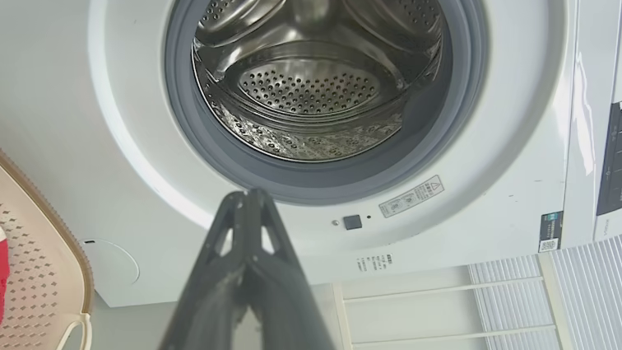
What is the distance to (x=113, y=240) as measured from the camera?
1.909ft

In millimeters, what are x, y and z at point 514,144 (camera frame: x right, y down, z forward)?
(226, -34, 490)

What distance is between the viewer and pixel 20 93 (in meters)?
0.45

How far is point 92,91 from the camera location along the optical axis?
44.1cm

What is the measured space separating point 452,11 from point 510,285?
5.413 ft

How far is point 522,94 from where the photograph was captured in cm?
45.6

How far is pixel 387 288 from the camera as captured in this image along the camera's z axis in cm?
191.0

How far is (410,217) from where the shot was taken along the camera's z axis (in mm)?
559

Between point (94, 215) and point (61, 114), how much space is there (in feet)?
0.53

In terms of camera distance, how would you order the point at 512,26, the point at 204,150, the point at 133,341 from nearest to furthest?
the point at 512,26 → the point at 204,150 → the point at 133,341

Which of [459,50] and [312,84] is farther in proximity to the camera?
[312,84]

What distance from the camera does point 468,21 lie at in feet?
1.38

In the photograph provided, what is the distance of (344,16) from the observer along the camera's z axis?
77.8 cm

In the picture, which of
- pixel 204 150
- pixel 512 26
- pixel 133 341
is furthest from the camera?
pixel 133 341

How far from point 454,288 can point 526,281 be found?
0.28 meters

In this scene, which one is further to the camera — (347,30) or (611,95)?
(347,30)

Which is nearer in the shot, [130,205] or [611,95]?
[611,95]

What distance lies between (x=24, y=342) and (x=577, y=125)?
686 millimetres

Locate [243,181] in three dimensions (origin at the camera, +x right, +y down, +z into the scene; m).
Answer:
(-0.089, 0.009, 0.526)

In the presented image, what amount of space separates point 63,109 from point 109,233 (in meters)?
0.21

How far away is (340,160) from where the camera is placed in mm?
566

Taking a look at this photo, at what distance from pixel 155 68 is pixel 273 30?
39.5 cm

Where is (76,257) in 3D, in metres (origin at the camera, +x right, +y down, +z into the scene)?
(-0.303, 0.107, 0.486)
